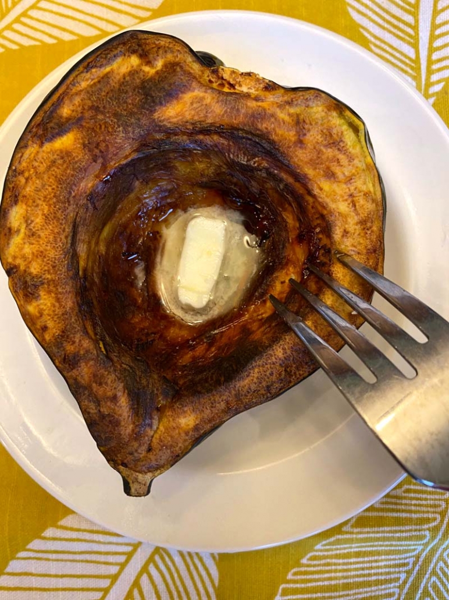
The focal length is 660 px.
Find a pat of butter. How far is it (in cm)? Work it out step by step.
Location: (200, 260)
Opposite edges: (192, 306), (209, 217)
Size in the image = √((209 - 192)² + (306 - 217)²) = 91 px
Physical size ≈ 2.9 cm
Distance = focal length · physical size / size in the image = 660 · 2.9 / 91 = 21.0 cm
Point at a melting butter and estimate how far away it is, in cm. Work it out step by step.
Location: (205, 262)
Opposite edges: (185, 321), (224, 208)
Size in the image = √((224 - 185)² + (321 - 208)²) = 120 px
Physical size ≈ 3.9 cm
Distance = focal length · physical size / size in the image = 660 · 3.9 / 120 = 21.4 cm
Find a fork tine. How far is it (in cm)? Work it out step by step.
Location: (350, 336)
Opposite edges: (289, 279), (402, 376)
Size in the image = √((402 - 289)² + (376 - 279)²) = 149 px
Physical size ≈ 3.7 cm
Distance = focal length · physical size / size in the image = 660 · 3.7 / 149 = 16.4 cm
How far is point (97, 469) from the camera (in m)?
0.211
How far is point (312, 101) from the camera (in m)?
0.169
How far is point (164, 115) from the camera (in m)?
0.171
